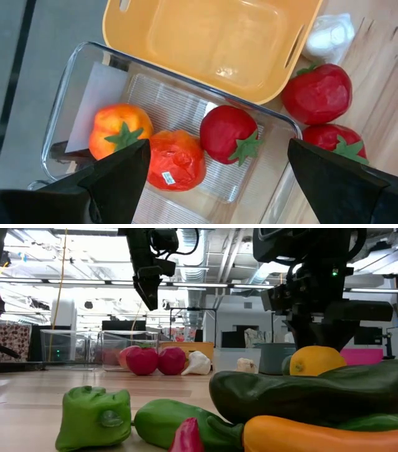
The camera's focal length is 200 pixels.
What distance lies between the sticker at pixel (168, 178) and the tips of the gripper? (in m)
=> about 0.137 metres
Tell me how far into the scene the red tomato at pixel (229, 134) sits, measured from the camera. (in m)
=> about 0.210 metres
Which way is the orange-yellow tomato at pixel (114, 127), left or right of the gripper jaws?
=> left
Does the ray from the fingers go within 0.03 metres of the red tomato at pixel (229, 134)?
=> no
